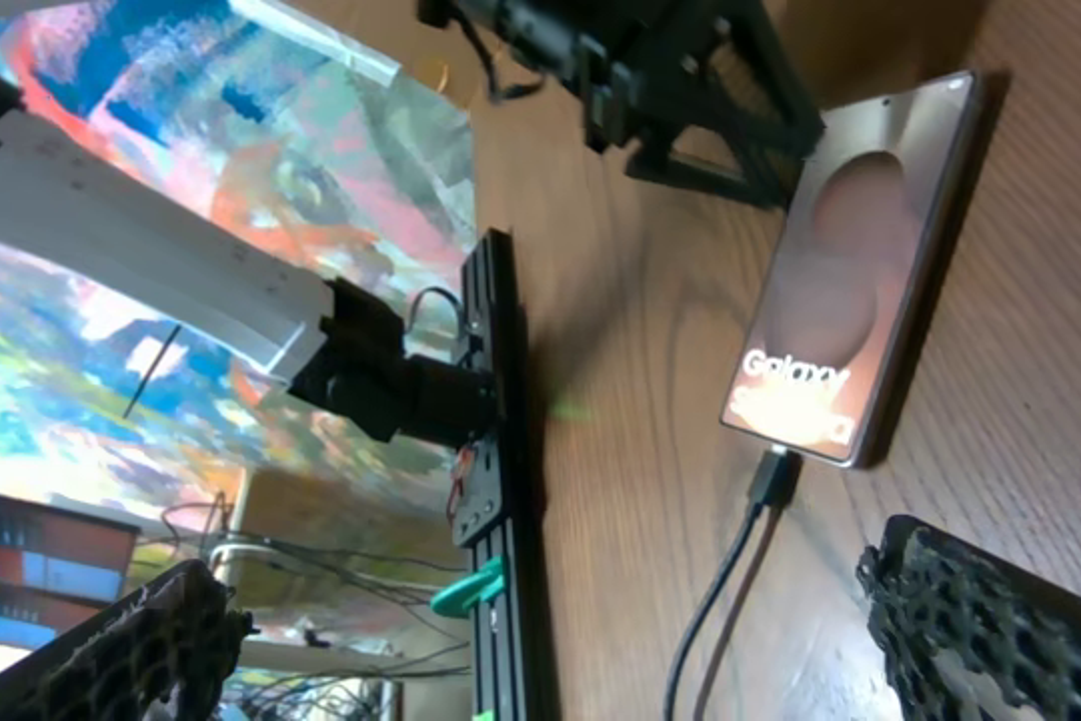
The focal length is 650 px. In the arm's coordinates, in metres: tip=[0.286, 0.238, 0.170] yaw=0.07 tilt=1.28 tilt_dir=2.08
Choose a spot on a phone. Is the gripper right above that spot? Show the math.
Phone: at (853, 263)
Where the gripper would land: (1067, 707)
Gap right in the image ≈ -0.005 m
Gap up in the image ≈ 0.166 m
Image right, in the arm's axes = (cos(yaw), sin(yaw)) = (cos(0.07), sin(0.07)) = (0.998, 0.070)
Image up, in the arm's axes = (-sin(yaw), cos(yaw)) = (-0.070, 0.998)
Move = gap right · image right + gap up · image up = -0.005 · (0.998, 0.070) + 0.166 · (-0.070, 0.998) = (-0.017, 0.165) m
New position = tip + move = (0.286, 0.238) + (-0.017, 0.165) = (0.269, 0.403) m
Distance to move = √((-0.017)² + 0.165²) = 0.166 m
Lined up (within 0.02 m)? 0.166 ≥ 0.02, so no
